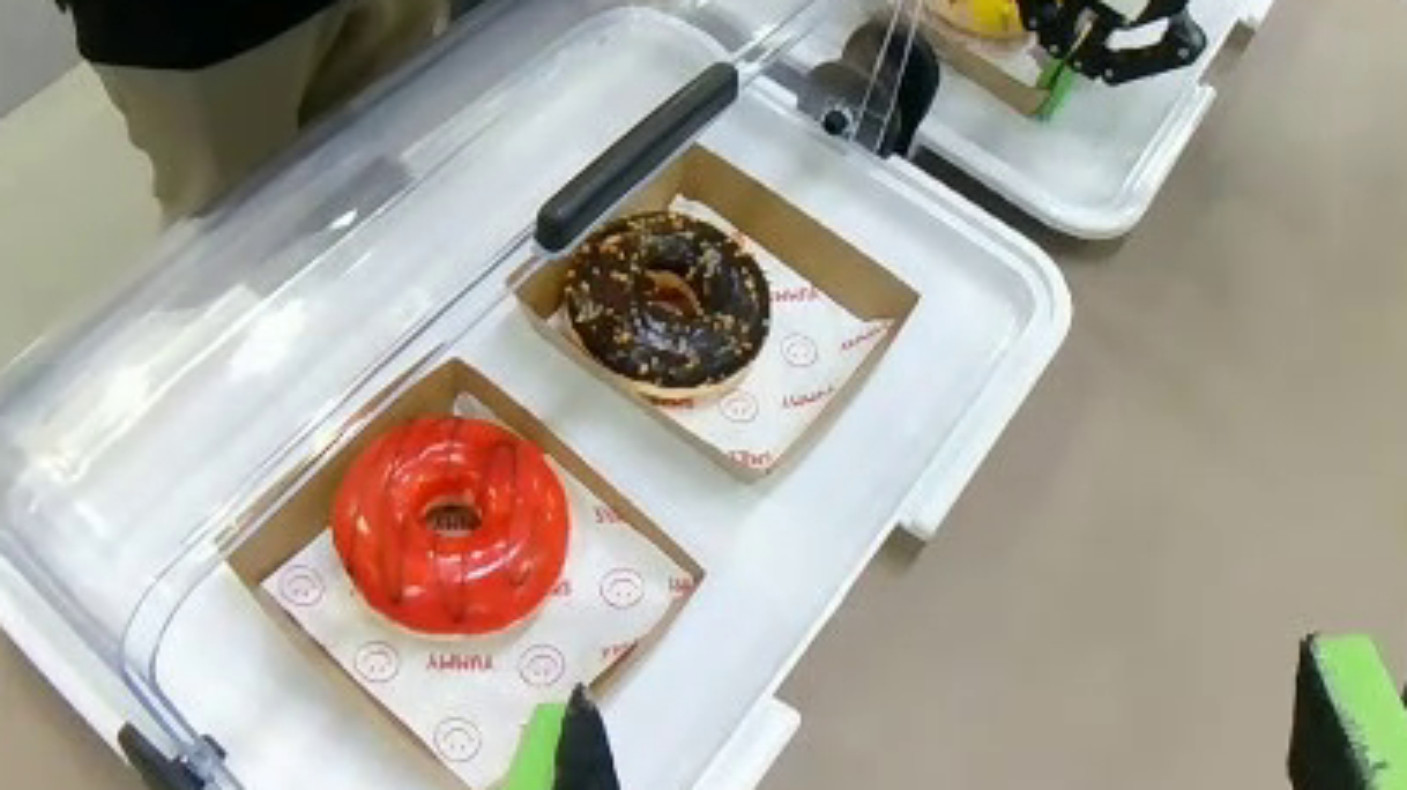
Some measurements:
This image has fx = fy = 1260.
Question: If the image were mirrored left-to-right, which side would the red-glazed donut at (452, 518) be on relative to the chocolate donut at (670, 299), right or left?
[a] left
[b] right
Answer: b

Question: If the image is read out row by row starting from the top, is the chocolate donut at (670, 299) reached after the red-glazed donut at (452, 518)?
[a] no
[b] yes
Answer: a

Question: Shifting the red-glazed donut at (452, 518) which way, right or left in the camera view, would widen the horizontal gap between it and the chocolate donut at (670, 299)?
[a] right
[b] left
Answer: b

